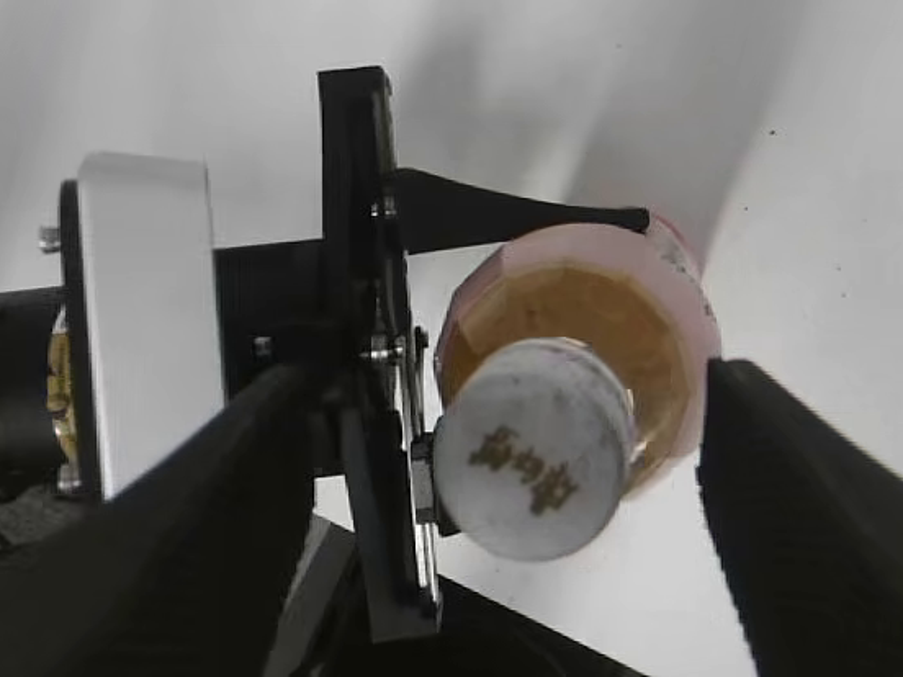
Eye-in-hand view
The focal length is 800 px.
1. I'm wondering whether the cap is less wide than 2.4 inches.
Yep
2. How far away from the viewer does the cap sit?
Approx. 4.6 inches
